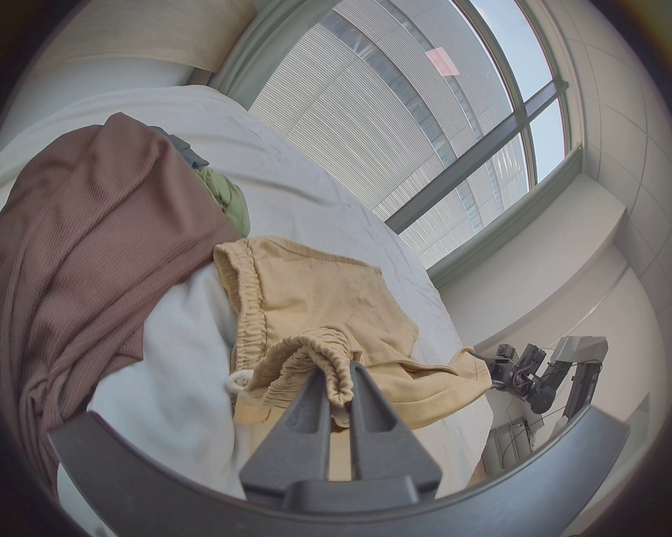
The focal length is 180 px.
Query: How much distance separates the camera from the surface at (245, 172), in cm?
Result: 34.3 centimeters
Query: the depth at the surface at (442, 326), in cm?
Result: 78.4 centimeters
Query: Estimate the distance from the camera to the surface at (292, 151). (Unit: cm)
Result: 72.0 centimeters
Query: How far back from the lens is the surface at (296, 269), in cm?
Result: 24.9 centimeters
